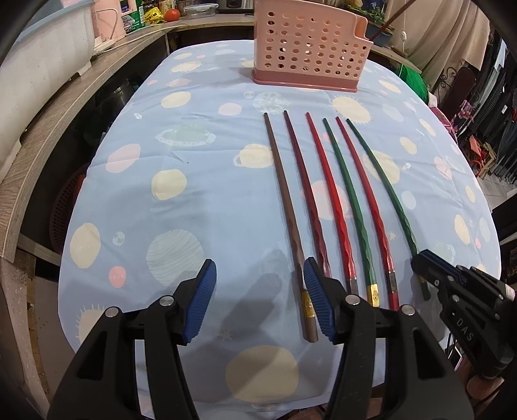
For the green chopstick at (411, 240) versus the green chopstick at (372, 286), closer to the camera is the green chopstick at (372, 286).
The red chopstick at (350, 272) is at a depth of 14.1cm.
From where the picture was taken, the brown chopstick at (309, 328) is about 12.2cm away.
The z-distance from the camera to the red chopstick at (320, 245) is 15.2cm.
